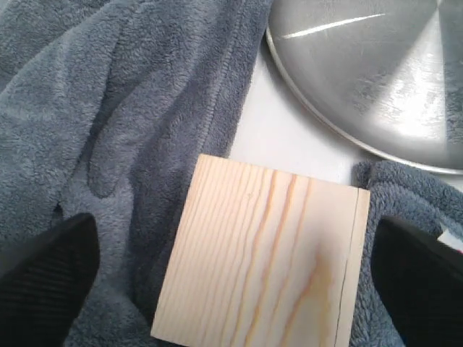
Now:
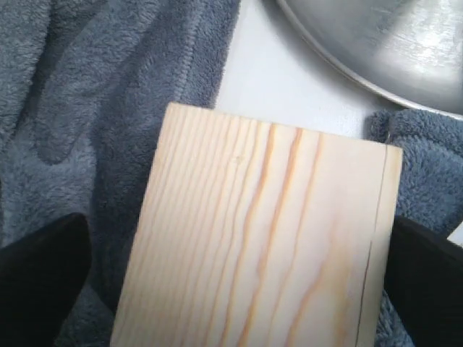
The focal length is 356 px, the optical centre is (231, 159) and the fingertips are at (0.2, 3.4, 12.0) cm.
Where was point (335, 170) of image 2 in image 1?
[320, 206]
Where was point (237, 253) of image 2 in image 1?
[247, 267]
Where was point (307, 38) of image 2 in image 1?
[305, 103]
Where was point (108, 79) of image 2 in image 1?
[146, 131]
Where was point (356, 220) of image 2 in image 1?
[336, 244]
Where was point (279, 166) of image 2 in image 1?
[279, 202]
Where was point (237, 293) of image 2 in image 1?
[246, 297]
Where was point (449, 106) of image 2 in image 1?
[421, 159]
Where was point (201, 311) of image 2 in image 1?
[219, 310]
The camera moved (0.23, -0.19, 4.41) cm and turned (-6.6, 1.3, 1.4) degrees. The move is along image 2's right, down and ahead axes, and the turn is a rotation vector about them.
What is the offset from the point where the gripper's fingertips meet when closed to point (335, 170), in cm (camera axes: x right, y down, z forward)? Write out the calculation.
In image 1: (320, 206)
Lens distortion: small
Without the rotation = (320, 206) rotated by (6.6, -1.3, -1.4) degrees = (311, 163)
Disparity in x = 311 - 335 = -24 px
Pixels from centre = 311 - 231 = 80 px
Depth = (focal length * move right - pixels from centre * move ahead) / disparity = (356 * 0.23 - 80 * 4.41) / (-24) = (81.88 - 352.8) / (-24) = -270.92 / (-24) = 11.3 cm
Right of the camera = (x - centre x) * depth / focal length = (335 - 231) * 11.3 / 356 = 3.3 cm
Down from the camera = (y - centre y) * depth / focal length = (170 - 159) * 11.3 / 356 = 0.3 cm
From the fingertips = (right, down, depth) - fingertips = (3.3, 0.3, 11.3) - (0.2, 3.4, 12.0) = (3.1, -3.1, -0.7) cm
Between the fingers? no
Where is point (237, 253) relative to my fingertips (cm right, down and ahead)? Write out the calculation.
In image 1: (247, 267)
Lens distortion: small
Without the rotation = (247, 267) rotated by (6.6, -1.3, -1.4) degrees = (241, 223)
Disparity in y = 223 - 253 = -30 px
Pixels from centre = 223 - 159 = 64 px
Depth = (focal length * move down - pixels from centre * move ahead) / disparity = (356 * (-0.19) - 64 * 4.41) / (-30) = (-67.64 - 282.24) / (-30) = -349.88 / (-30) = 11.7 cm
Right of the camera = (x - centre x) * depth / focal length = (237 - 231) * 11.7 / 356 = 0.2 cm
Down from the camera = (y - centre y) * depth / focal length = (253 - 159) * 11.7 / 356 = 3.1 cm
From the fingertips = (right, down, depth) - fingertips = (0.2, 3.1, 11.7) - (0.2, 3.4, 12.0) = (0.0, -0.3, -0.3) cm
Between the fingers? yes
